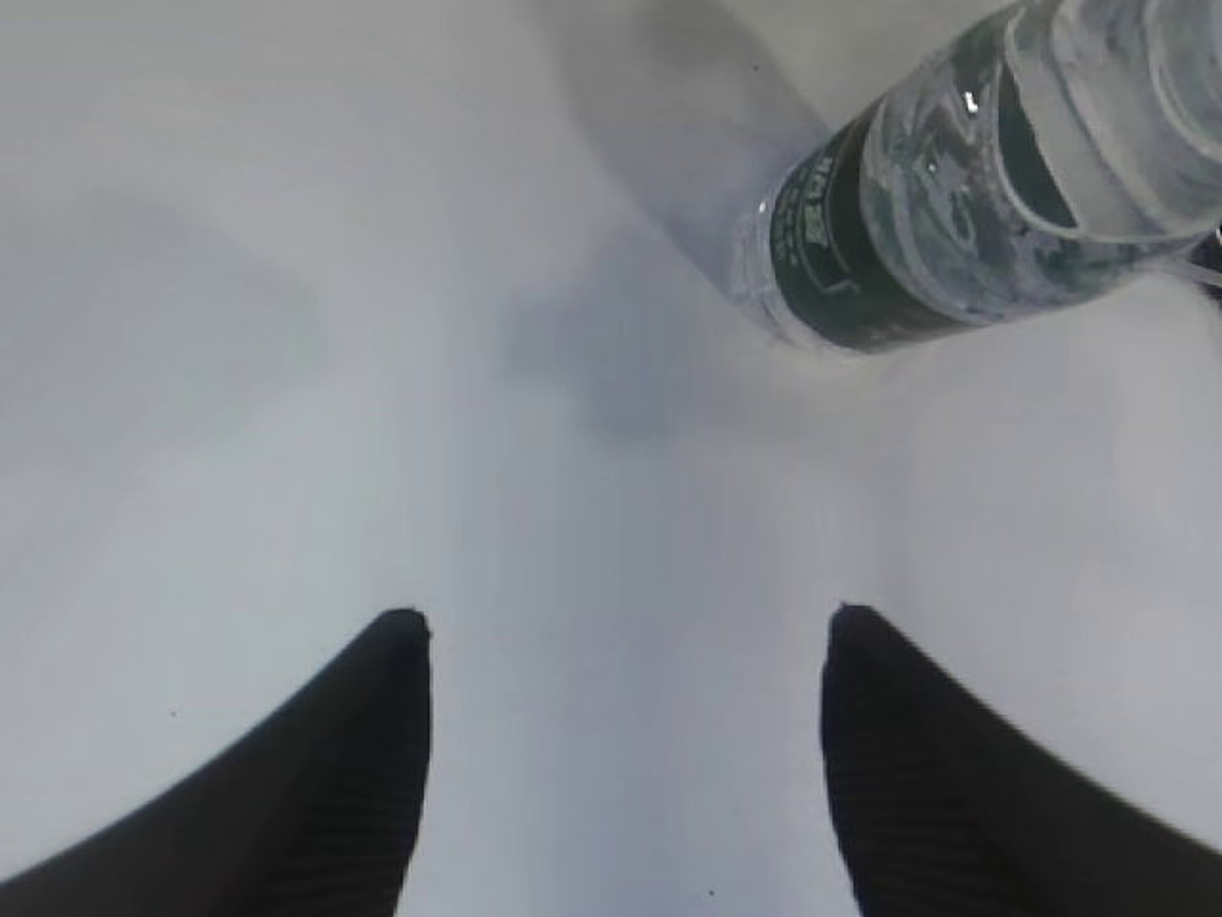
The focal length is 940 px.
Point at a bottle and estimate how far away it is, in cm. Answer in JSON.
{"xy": [1041, 163], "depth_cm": 16.2}
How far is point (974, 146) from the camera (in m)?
0.17
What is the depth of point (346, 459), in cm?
26.0
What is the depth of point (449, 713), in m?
0.26
